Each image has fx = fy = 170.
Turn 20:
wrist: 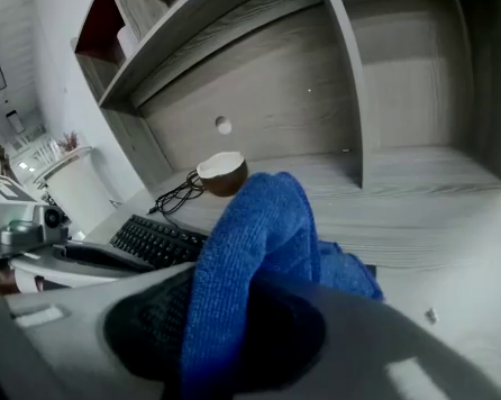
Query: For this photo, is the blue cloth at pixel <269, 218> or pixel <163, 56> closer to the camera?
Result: Of the two, the blue cloth at pixel <269, 218> and pixel <163, 56>, the one nearest the camera is the blue cloth at pixel <269, 218>.
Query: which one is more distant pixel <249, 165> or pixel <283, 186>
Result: From the camera's viewpoint, the farther of pixel <249, 165> and pixel <283, 186> is pixel <249, 165>.
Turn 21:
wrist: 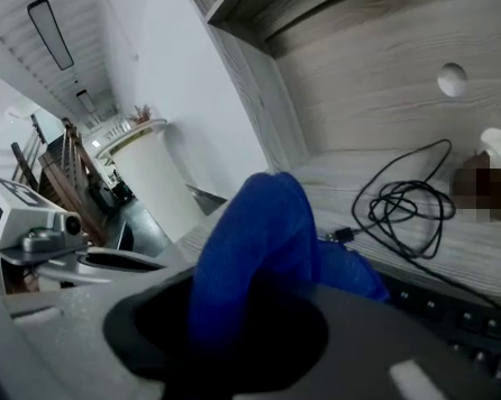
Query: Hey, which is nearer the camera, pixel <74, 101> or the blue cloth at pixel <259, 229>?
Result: Between the blue cloth at pixel <259, 229> and pixel <74, 101>, the nearer to the camera turns out to be the blue cloth at pixel <259, 229>.
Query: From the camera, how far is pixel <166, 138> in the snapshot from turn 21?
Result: Measured from the camera, pixel <166, 138> in the snapshot from turn 21 is 138.4 centimeters away.
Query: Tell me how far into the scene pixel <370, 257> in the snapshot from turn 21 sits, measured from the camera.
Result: The camera sees pixel <370, 257> in the snapshot from turn 21 at a depth of 15.6 centimeters.
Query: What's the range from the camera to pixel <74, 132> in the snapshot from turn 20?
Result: Pixel <74, 132> in the snapshot from turn 20 appears at a camera distance of 95.9 centimeters.
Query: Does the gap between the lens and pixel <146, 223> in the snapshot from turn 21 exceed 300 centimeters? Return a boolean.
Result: false
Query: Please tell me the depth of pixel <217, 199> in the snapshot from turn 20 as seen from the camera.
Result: In camera coordinates, pixel <217, 199> in the snapshot from turn 20 has a depth of 34.7 centimeters.
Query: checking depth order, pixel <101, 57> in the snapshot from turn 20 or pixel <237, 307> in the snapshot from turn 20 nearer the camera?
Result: Comparing how far pixel <101, 57> in the snapshot from turn 20 and pixel <237, 307> in the snapshot from turn 20 are from the camera, the nearer is pixel <237, 307> in the snapshot from turn 20.
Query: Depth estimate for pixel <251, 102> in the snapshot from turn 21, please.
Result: The estimated depth of pixel <251, 102> in the snapshot from turn 21 from the camera is 28.0 centimeters.
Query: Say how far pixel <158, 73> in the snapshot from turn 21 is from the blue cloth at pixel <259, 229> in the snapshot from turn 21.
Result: The blue cloth at pixel <259, 229> in the snapshot from turn 21 lies at a distance from pixel <158, 73> in the snapshot from turn 21 of about 117.1 centimeters.
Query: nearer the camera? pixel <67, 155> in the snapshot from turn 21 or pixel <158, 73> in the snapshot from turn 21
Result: Of pixel <67, 155> in the snapshot from turn 21 and pixel <158, 73> in the snapshot from turn 21, the lower depth value goes to pixel <158, 73> in the snapshot from turn 21.
